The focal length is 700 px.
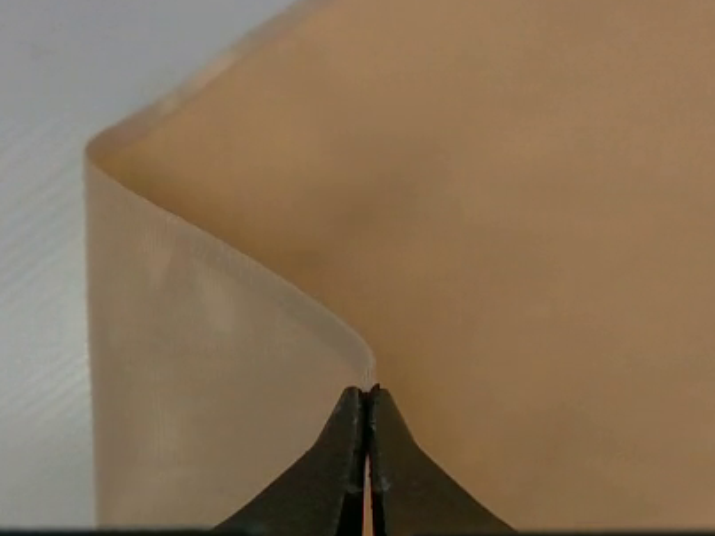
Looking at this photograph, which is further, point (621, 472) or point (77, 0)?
point (77, 0)

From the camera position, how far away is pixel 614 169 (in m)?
0.28

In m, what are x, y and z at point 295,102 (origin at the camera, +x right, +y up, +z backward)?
(-0.025, 0.066, -0.281)

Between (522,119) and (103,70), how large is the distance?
0.17 m

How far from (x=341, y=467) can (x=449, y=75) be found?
21.8cm

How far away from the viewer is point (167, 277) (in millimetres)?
258

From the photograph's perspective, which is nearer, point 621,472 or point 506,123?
point 621,472

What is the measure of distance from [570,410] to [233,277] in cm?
13.6

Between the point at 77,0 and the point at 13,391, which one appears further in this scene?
the point at 77,0

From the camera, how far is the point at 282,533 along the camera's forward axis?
73mm

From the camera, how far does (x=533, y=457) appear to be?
10.12 inches

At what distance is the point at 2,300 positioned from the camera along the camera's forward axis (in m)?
0.27

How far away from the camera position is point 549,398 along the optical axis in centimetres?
26.1

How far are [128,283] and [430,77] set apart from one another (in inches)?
5.63

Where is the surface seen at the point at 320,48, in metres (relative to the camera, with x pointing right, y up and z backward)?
(-0.015, 0.089, -0.285)

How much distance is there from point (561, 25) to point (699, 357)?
14.4 centimetres

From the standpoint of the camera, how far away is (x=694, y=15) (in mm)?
286

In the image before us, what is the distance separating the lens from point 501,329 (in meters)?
0.27

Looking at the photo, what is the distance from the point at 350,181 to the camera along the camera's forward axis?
0.28m

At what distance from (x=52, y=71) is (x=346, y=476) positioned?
0.817 ft

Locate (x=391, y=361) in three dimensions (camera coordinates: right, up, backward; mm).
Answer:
(13, -36, -263)
